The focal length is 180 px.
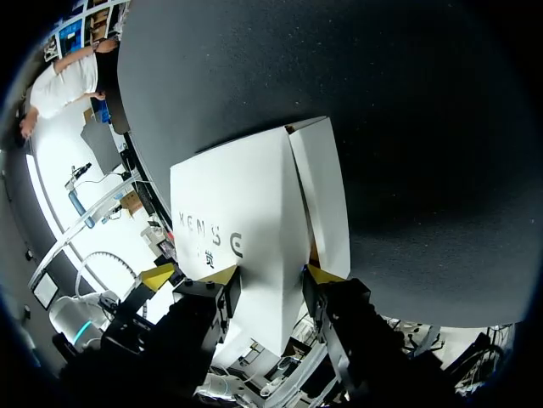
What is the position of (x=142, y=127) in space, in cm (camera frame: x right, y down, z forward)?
(-35.7, -21.0, 35.5)

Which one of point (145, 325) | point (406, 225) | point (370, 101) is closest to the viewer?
point (370, 101)

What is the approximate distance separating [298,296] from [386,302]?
116mm

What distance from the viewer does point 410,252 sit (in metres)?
0.100

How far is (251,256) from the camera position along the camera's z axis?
108 mm

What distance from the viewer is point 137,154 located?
970 mm

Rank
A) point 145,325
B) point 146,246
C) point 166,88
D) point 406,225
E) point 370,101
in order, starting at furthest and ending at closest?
point 146,246, point 166,88, point 145,325, point 406,225, point 370,101

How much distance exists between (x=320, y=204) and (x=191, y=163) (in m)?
0.110

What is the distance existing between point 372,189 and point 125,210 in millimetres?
2475

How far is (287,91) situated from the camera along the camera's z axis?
0.100 m

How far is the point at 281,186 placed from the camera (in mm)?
85

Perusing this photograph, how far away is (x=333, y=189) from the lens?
10.3cm

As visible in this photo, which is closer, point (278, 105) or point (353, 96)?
point (353, 96)

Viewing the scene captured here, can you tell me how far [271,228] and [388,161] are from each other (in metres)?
0.076

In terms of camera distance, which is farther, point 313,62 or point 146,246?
point 146,246

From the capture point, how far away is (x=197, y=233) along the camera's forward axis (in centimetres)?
15.6

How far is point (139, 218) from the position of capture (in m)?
2.605

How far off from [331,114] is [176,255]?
3461 mm

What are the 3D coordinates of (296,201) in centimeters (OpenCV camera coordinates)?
(1.2, -0.2, 9.1)

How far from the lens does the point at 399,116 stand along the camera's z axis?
6.7 cm

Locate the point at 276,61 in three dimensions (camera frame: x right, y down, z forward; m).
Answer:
(0.002, -0.093, 0.090)

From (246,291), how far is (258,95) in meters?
0.143

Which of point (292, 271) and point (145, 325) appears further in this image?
point (145, 325)
